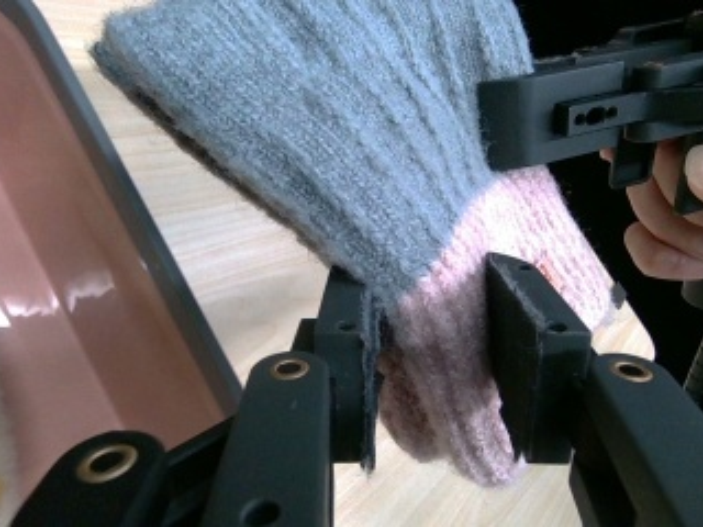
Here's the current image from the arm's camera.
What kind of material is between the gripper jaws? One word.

Fabric

How much farther from the camera is point (7, 341) than point (550, 343)? Report lengths in centimetres.

Point (7, 341) is farther by 13 cm.

I'm trying to tell which is farther from the camera, the pink tray seen at (23, 273) or point (631, 71).

the pink tray seen at (23, 273)

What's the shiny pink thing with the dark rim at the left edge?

a tray or shallow bin

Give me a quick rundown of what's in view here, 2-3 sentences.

A black gripper is closed around a knitted item that is grey-blue on one part and pink on the other, above a light wood-look surface. Part of a pink container with a dark rim is on the left. On the right, a person's fingers are on another black gripper-like device that is also at the knitted item.

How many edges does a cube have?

12 edges

Find the depth of point (378, 113). Report lengths in centimetres.

9 cm.

